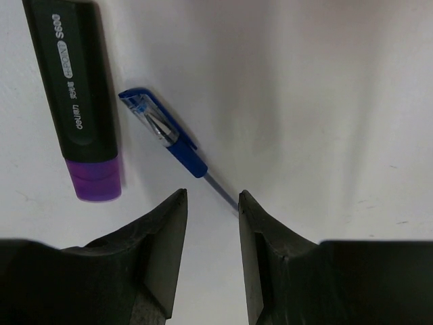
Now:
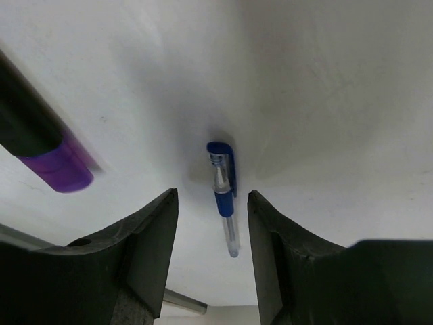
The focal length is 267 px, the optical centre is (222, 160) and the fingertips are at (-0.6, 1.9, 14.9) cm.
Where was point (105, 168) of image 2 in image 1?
[130, 184]
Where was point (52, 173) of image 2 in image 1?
[94, 182]
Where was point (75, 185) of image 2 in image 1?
[107, 196]
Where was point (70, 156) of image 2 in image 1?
[118, 168]
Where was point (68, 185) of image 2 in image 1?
[100, 196]
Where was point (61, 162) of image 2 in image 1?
[108, 172]
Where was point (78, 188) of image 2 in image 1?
[106, 199]
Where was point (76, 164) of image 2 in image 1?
[117, 176]
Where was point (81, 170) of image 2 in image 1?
[117, 183]
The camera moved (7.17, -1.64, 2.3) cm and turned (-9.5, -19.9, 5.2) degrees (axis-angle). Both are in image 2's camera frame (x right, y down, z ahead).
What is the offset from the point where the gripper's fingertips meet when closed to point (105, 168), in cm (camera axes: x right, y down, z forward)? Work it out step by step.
Match in image 1: (130, 184)
Lens distortion: small
Without the rotation = (130, 184) rotated by (9.5, 19.9, -5.2) degrees = (227, 143)
Disparity in x = 227 - 105 = 122 px
Pixels from centre = 227 - 222 = 5 px
Depth = (focal length * move right - pixels from centre * move ahead) / disparity = (267 * 7.17 - 5 * 2.3) / 122 = (1914.39 - 11.5) / 122 = 1902.89 / 122 = 15.6 cm
Right of the camera = (x - centre x) * depth / focal length = (105 - 222) * 15.6 / 267 = -6.8 cm
Down from the camera = (y - centre y) * depth / focal length = (168 - 160) * 15.6 / 267 = 0.5 cm
From the fingertips = (right, down, depth) - fingertips = (-6.8, 0.5, 15.6) - (-0.6, 1.9, 14.9) = (-6.2, -1.4, 0.7) cm
Between the fingers? no
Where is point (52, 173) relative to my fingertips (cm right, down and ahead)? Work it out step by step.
Match in image 1: (94, 182)
Lens distortion: small
Without the rotation = (94, 182) rotated by (9.5, 19.9, -5.2) degrees = (196, 144)
Disparity in x = 196 - 52 = 144 px
Pixels from centre = 196 - 222 = -26 px
Depth = (focal length * move right - pixels from centre * move ahead) / disparity = (267 * 7.17 - (-26) * 2.3) / 144 = (1914.39 - (-59.8)) / 144 = 1974.19 / 144 = 13.7 cm
Right of the camera ≈ -8.9 cm
Down from the camera ≈ 0.7 cm
From the fingertips = (right, down, depth) - fingertips = (-8.9, 0.7, 13.7) - (-0.6, 1.9, 14.9) = (-8.3, -1.2, -1.2) cm
Between the fingers? no
